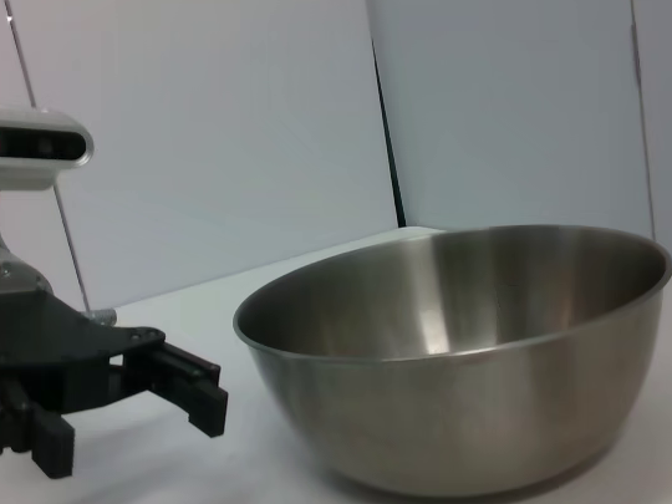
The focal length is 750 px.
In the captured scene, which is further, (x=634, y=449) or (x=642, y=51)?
(x=642, y=51)

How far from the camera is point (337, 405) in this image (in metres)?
0.326

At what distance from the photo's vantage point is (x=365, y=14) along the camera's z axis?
931 mm

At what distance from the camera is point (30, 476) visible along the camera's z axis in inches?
18.26

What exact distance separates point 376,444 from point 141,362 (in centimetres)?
12.7

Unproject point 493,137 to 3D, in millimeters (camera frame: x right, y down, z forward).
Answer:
(168, -122, 806)

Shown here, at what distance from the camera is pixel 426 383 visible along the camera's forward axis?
11.94 inches

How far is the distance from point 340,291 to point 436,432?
16.5cm

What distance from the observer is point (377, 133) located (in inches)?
38.07

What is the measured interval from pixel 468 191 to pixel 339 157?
0.571ft

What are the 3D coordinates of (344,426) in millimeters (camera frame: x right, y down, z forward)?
(4, 77, 332)

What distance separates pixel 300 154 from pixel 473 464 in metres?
0.641

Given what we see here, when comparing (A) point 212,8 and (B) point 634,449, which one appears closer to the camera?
(B) point 634,449

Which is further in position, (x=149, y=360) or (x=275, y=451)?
(x=275, y=451)

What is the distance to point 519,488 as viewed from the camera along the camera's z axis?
361mm

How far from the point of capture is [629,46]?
2.050 feet

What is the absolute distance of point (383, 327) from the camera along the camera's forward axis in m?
0.467
